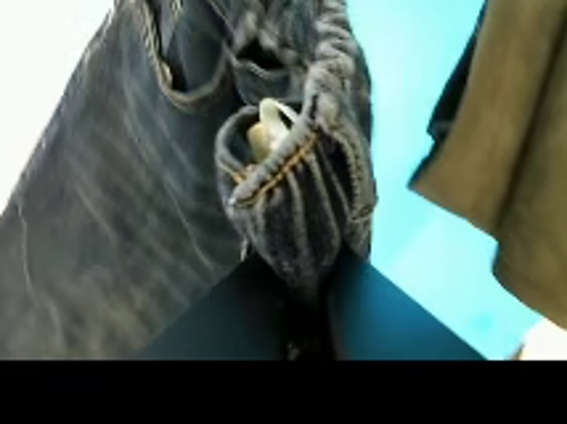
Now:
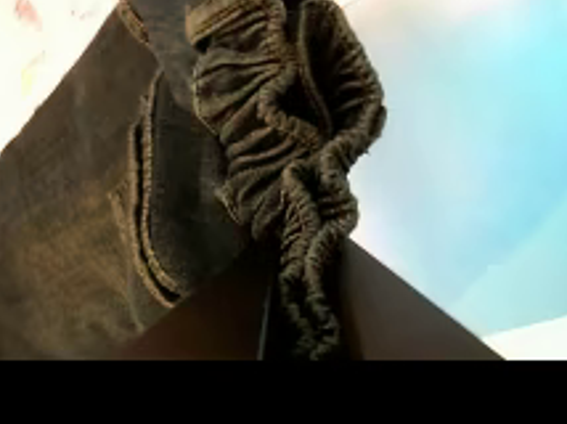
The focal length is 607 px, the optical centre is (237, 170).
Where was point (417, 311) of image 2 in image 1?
on the gripper
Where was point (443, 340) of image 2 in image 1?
on the gripper
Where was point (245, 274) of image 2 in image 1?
on the gripper
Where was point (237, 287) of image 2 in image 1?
on the gripper
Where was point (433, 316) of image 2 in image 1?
on the gripper
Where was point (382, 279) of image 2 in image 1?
on the gripper
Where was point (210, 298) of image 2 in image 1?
on the gripper
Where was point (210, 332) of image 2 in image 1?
on the gripper
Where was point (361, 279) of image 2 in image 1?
on the gripper
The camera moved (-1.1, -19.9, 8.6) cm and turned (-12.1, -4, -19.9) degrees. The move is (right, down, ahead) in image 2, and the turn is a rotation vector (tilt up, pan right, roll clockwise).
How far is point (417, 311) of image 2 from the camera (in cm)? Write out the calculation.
Same point in image 1: it moves with the camera, so can't triangulate
Depth by eye ≈ 11.5 cm
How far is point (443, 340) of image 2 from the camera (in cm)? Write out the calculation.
Same point in image 1: it moves with the camera, so can't triangulate
Depth by eye ≈ 10.4 cm
